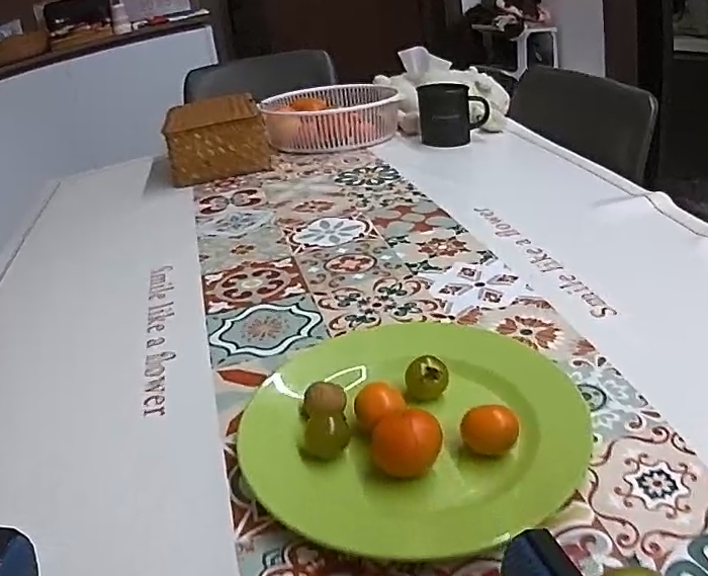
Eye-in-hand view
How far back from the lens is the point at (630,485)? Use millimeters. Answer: 331mm
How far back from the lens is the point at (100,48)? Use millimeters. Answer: 1754mm
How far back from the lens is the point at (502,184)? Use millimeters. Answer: 810mm
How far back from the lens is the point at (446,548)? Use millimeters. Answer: 282mm
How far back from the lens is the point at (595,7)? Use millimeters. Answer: 1857mm
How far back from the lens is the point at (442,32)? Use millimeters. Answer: 2353mm
